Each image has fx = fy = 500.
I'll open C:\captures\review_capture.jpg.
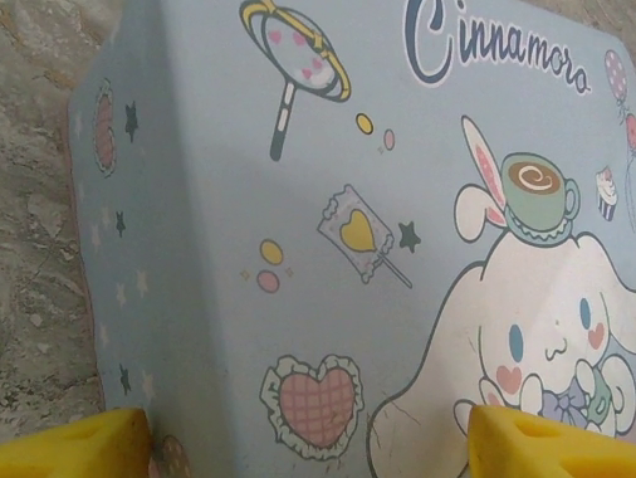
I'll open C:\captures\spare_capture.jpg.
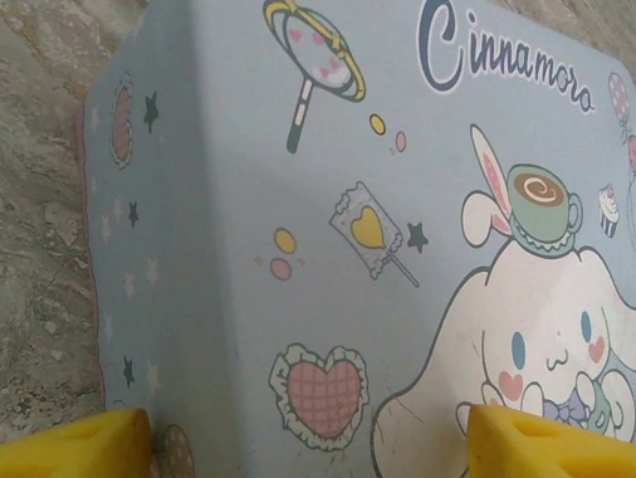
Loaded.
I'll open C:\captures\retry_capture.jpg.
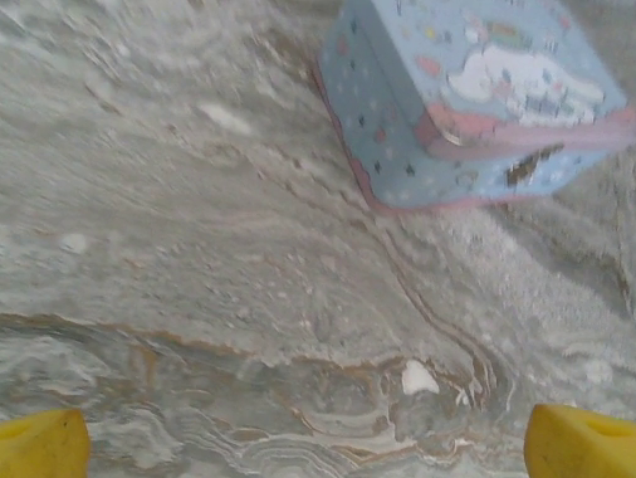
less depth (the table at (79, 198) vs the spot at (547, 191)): The table at (79, 198)
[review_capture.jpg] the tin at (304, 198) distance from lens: 80 millimetres
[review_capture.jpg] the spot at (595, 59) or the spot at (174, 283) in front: The spot at (174, 283)
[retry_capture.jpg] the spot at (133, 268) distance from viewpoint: 224 millimetres
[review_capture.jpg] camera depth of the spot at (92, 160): 107 millimetres
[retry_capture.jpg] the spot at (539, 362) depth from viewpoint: 292 millimetres
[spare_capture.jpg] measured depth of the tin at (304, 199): 81 millimetres
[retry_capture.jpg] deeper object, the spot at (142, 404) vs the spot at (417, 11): The spot at (417, 11)
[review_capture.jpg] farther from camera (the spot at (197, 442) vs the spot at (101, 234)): The spot at (101, 234)
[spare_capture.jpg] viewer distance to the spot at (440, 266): 98 millimetres
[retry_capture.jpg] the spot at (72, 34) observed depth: 273 millimetres
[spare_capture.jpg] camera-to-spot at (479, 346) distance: 102 millimetres
